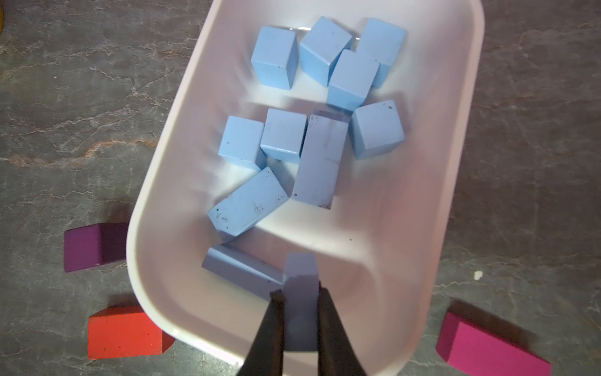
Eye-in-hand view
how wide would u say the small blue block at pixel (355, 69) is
1.2 inches
